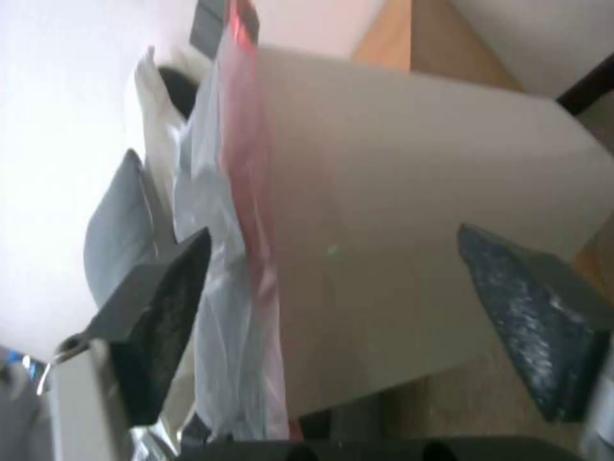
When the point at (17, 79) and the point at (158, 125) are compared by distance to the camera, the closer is the point at (158, 125).
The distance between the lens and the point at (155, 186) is 764 millimeters.
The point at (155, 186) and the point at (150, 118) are 124 millimeters apart.
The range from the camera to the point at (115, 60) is 820 millimeters.
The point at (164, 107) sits 782 millimeters from the camera.
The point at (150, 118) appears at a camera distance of 757 millimeters.
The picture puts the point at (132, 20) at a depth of 742 millimeters.
